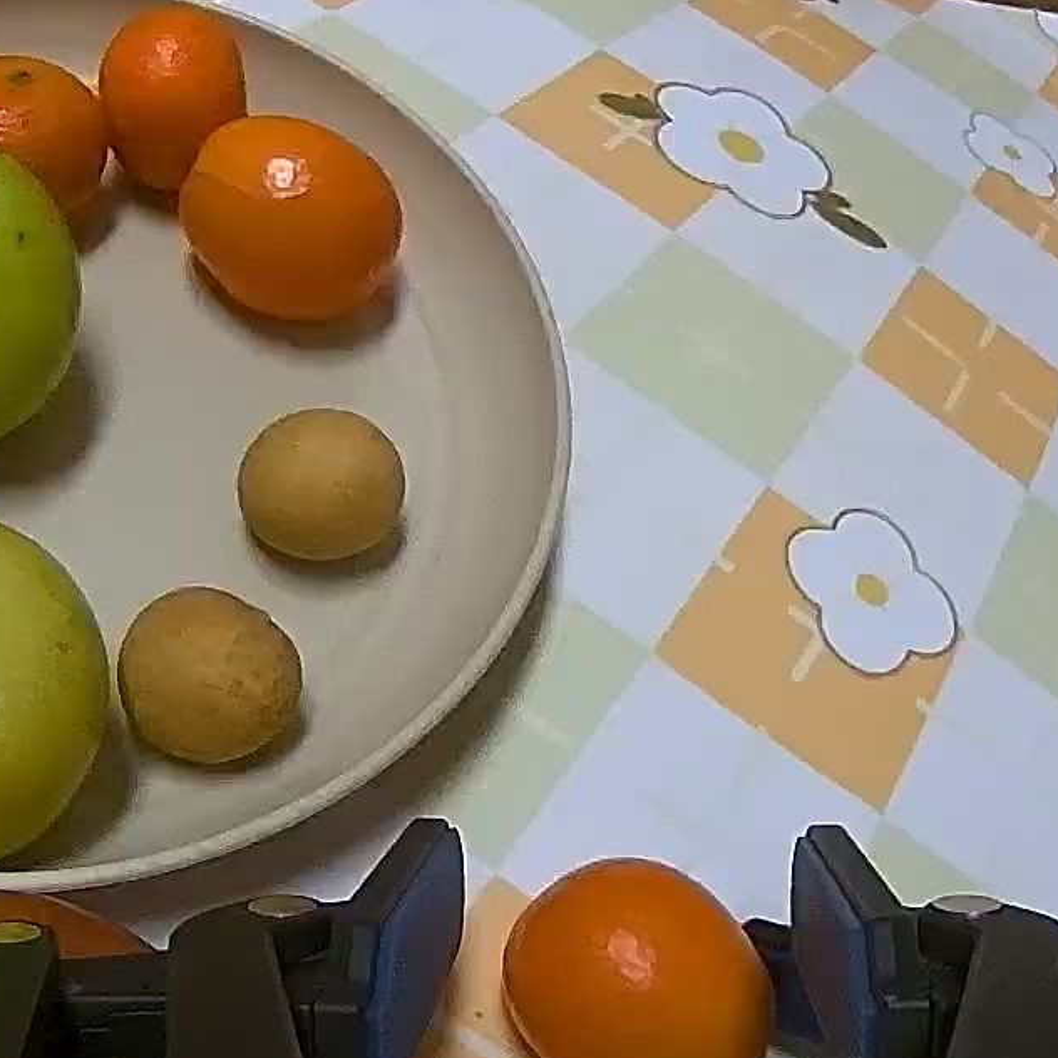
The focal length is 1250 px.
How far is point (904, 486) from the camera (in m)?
0.265
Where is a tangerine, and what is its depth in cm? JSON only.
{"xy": [633, 983], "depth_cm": 14.7}
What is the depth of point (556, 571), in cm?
21.8
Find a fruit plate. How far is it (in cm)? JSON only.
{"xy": [123, 476], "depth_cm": 18.9}
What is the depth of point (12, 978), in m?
0.080
